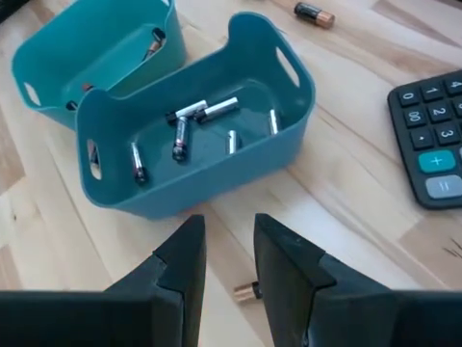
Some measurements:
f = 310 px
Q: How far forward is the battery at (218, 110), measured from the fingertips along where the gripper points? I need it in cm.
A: I'd say 24.3cm.
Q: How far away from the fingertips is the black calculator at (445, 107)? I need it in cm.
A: About 25.1cm from the black calculator at (445, 107).
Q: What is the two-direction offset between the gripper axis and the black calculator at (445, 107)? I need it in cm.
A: Move 19.1cm to the right and 2.0cm up.
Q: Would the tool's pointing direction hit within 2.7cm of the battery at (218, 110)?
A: yep
